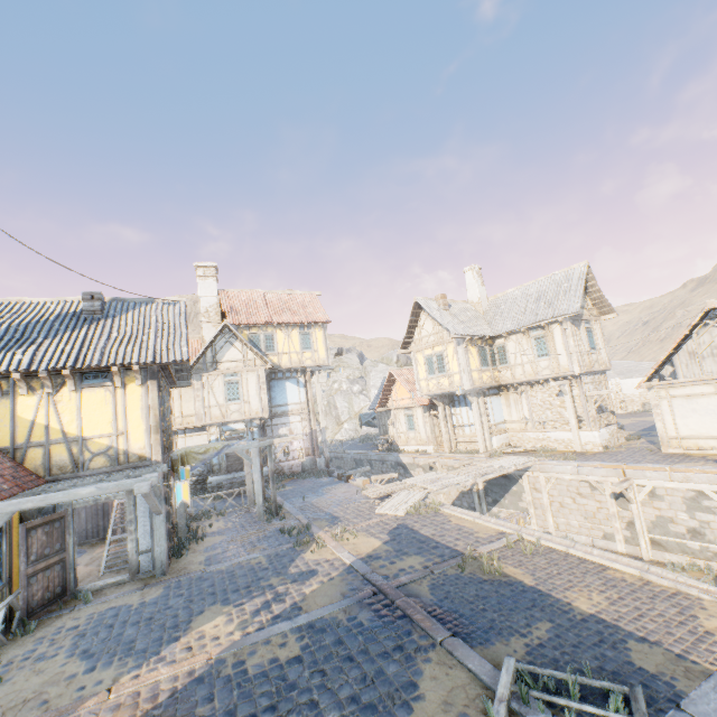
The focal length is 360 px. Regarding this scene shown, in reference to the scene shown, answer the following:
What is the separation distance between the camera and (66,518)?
366 inches

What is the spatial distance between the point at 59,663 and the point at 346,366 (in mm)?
59402

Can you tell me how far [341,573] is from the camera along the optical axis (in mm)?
8508

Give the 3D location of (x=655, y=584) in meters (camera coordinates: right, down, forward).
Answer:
(5.35, 4.06, 6.45)

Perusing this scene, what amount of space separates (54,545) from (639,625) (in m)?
12.3

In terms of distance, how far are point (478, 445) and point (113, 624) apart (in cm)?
1826

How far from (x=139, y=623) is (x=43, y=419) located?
5837 millimetres

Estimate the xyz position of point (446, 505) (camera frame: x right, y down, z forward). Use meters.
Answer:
(3.04, 5.09, 12.39)

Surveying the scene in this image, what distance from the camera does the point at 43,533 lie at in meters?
8.68

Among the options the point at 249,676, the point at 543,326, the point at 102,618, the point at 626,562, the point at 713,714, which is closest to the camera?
the point at 713,714

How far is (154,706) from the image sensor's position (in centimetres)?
513

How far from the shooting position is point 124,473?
9.24 metres

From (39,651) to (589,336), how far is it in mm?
23984

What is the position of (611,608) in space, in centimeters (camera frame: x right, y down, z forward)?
(419, 415, 594)

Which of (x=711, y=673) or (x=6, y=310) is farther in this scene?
(x=6, y=310)

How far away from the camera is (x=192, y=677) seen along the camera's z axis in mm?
5625

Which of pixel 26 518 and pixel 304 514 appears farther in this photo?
pixel 304 514

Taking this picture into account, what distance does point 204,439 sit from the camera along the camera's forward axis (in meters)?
22.2

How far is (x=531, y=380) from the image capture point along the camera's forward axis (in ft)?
67.4

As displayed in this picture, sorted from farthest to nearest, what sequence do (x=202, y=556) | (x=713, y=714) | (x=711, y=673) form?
(x=202, y=556)
(x=711, y=673)
(x=713, y=714)

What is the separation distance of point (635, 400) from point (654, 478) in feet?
78.2

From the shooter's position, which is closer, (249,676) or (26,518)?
(249,676)

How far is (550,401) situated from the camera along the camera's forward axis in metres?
20.2
